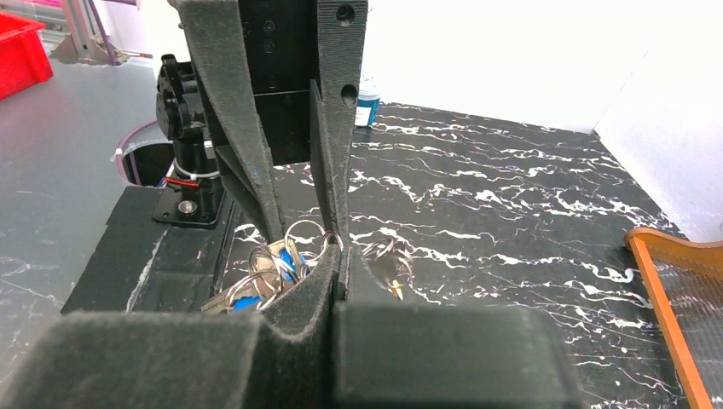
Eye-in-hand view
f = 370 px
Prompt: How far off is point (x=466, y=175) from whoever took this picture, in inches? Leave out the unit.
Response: 23.5

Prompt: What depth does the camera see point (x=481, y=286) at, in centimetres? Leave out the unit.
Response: 43.8

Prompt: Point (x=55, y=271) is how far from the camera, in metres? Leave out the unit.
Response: 0.346

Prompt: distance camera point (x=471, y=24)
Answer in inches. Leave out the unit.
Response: 26.6

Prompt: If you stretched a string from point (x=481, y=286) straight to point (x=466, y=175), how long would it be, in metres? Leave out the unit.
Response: 0.218

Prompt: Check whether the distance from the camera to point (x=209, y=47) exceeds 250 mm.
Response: no

